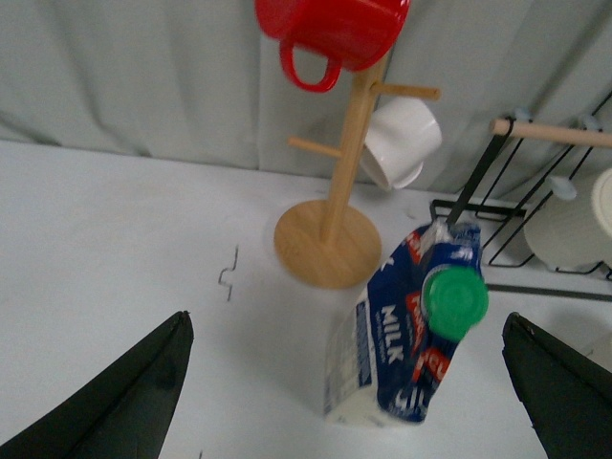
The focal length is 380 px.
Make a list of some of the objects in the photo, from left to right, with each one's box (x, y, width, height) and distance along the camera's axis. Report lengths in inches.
red mug: [255, 0, 155, 93]; 8.7 in
wooden mug tree: [274, 55, 166, 234]; 16.9 in
milk carton: [325, 222, 163, 204]; 9.9 in
white mug: [361, 98, 81, 92]; 13.3 in
black wire dish rack: [430, 110, 182, 192]; 18.4 in
white mug: [524, 168, 88, 100]; 13.5 in

